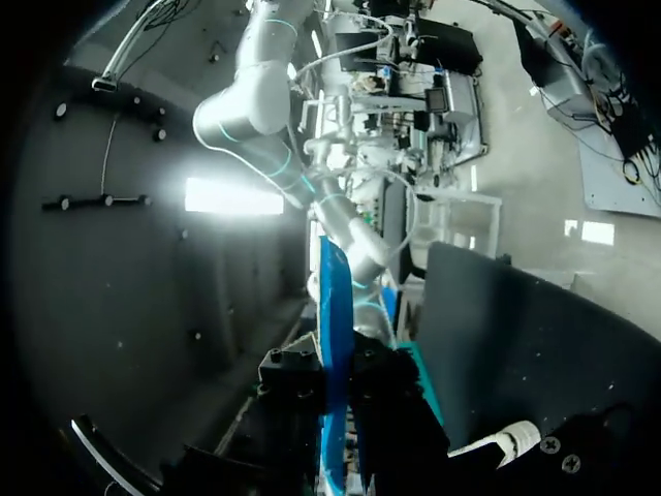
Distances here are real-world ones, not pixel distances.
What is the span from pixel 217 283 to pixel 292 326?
2.281 metres

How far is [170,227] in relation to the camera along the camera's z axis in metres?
2.035

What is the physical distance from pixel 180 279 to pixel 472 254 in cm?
301.8

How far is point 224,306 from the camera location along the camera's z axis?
3288mm

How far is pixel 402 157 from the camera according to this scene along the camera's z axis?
3.193 metres

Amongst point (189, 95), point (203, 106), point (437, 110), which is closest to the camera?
point (203, 106)

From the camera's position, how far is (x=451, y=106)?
1.220m

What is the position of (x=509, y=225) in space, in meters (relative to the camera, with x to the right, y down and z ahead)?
(1.089, -0.179, 1.049)

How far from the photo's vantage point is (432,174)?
260.8cm

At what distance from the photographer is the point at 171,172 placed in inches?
72.70

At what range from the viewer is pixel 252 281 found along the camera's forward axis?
4.093 m

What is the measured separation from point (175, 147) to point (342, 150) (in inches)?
75.96

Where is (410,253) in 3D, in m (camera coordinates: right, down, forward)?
(0.452, -0.003, 1.286)

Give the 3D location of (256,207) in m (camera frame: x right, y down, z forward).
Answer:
(-1.056, -0.621, 2.711)

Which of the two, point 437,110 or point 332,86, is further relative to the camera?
point 332,86

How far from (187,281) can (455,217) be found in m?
3.192

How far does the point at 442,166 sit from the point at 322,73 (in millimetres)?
4216

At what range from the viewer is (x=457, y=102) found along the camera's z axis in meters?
1.190

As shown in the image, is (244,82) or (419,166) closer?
(244,82)

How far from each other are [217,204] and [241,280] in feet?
6.893

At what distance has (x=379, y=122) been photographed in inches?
116.08

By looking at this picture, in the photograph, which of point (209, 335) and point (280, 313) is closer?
point (209, 335)

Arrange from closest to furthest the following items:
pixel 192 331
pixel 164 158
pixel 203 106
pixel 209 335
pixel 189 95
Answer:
pixel 203 106, pixel 189 95, pixel 164 158, pixel 192 331, pixel 209 335
